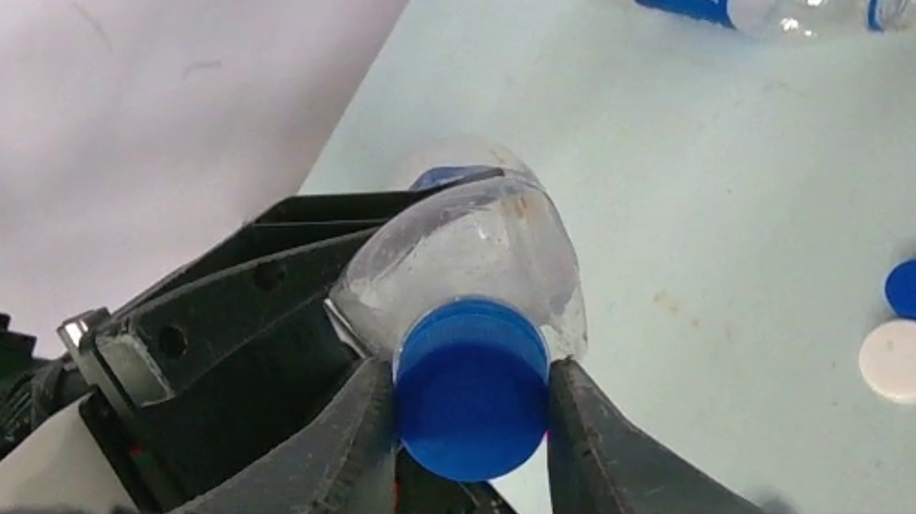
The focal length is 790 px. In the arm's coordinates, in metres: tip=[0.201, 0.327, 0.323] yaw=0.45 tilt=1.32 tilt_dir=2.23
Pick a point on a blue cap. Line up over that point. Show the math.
Blue cap: pixel (472, 375)
Spot straight below the gripper: (472, 378)
Gap right in the picture ≈ 0.006 m
Gap up in the picture ≈ -0.002 m
Picture right, in the arm's axes = (cos(yaw), sin(yaw)) = (cos(0.45), sin(0.45)) = (0.900, 0.435)
Picture up, in the arm's axes = (-sin(yaw), cos(yaw)) = (-0.435, 0.900)
Move = gap right × picture right + gap up × picture up = 0.006 × (0.900, 0.435) + (-0.002) × (-0.435, 0.900) = (0.006, 0.001) m
Goal = tip + move = (0.201, 0.327) + (0.006, 0.001) = (0.207, 0.328) m
Length of the move = √(0.006² + 0.001²) = 0.006 m
Already lined up (within 0.02 m)? 0.006 < 0.02, so yes
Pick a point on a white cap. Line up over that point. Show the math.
White cap: pixel (905, 355)
Spot straight below the gripper: (472, 378)
Gap right in the picture ≈ 0.018 m
Gap up in the picture ≈ 0.066 m
Picture right, in the arm's axes = (cos(yaw), sin(yaw)) = (cos(0.45), sin(0.45)) = (0.900, 0.435)
Picture up, in the arm's axes = (-sin(yaw), cos(yaw)) = (-0.435, 0.900)
Move = gap right × picture right + gap up × picture up = 0.018 × (0.900, 0.435) + 0.066 × (-0.435, 0.900) = (-0.013, 0.067) m
Goal = tip + move = (0.201, 0.327) + (-0.013, 0.067) = (0.188, 0.394) m
Length of the move = √((-0.013)² + 0.067²) = 0.068 m
Already lined up (within 0.02 m)? 0.068 ≥ 0.02, so no
